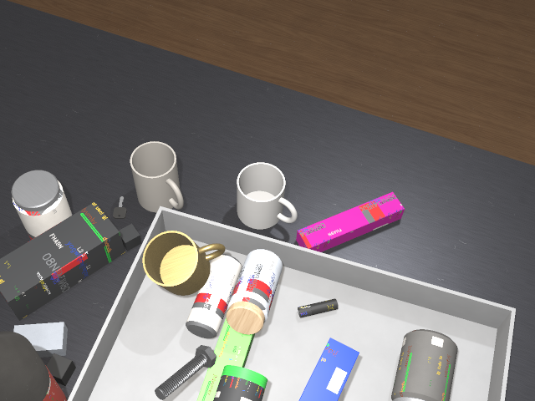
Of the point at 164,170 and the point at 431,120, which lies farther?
the point at 431,120

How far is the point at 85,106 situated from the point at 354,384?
749 mm

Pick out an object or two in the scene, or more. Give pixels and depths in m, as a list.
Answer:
- bolt (187, 371): 1.024 m

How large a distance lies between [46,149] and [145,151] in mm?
231

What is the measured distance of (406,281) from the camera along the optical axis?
1.120 metres

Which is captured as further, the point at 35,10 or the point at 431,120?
the point at 431,120

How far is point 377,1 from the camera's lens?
2.501 metres

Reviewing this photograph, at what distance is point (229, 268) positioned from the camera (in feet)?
3.741

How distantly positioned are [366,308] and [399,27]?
59.83 inches

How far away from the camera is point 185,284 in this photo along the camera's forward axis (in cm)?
105.5

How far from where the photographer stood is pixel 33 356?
2.815 feet

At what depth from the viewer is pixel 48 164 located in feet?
4.283

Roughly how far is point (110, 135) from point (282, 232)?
0.393m

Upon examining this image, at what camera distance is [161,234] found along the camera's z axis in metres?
1.066

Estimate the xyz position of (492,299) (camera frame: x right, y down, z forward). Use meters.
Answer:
(0.384, 0.169, 1.187)

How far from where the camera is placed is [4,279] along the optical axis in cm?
109.4

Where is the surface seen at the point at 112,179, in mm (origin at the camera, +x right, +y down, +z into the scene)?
(-288, -40, 1293)

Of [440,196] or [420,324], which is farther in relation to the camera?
[440,196]
